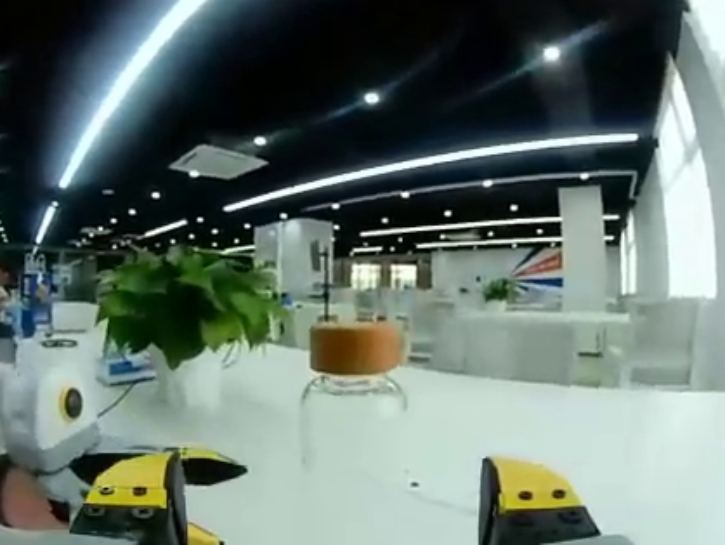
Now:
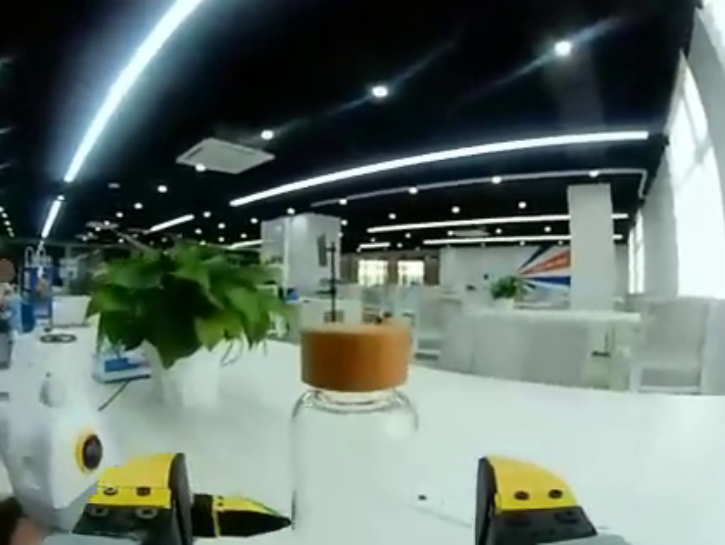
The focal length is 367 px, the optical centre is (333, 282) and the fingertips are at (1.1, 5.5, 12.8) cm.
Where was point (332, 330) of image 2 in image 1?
[330, 327]
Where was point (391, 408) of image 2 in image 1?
[384, 391]
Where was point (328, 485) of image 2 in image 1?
[329, 464]
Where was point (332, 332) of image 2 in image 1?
[331, 328]
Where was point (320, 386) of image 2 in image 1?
[326, 371]
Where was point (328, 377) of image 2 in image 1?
[333, 363]
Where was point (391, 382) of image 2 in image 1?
[386, 367]
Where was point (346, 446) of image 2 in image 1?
[346, 428]
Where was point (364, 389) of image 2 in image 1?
[363, 373]
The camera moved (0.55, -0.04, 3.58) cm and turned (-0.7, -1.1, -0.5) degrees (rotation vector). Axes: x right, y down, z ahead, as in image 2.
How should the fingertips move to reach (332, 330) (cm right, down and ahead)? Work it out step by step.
Match in image 1: (330, 327)
Lens distortion: small
Corrected for the turn = (330, 327) rotated by (0.7, 1.1, 0.5) degrees = (337, 322)
Shift in y = 322 - 330 = -8 px, too small to triangulate
Depth by eye: about 15.3 cm
Right of the camera = (x - centre x) * depth / focal length = (332 - 333) * 15.3 / 367 = 0.0 cm
Down from the camera = (y - centre y) * depth / focal length = (330 - 282) * 15.3 / 367 = 2.0 cm
Offset = (right, down, depth) - fingertips = (0.0, 2.0, 15.3) - (1.1, 5.5, 12.8) = (-1.1, -3.5, 2.5) cm
If I closed now, would that point be between the fingertips? no
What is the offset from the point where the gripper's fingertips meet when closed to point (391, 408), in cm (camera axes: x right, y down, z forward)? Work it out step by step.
Match in image 1: (384, 391)
Lens distortion: too large to triangulate
Depth by eye: about 15.1 cm
Right of the camera: about 2.5 cm
Down from the camera: about 5.5 cm
Offset = (right, down, depth) - fingertips = (2.5, 5.5, 15.1) - (1.1, 5.5, 12.8) = (1.4, 0.0, 2.3) cm
If I closed now, would that point be between the fingertips? no
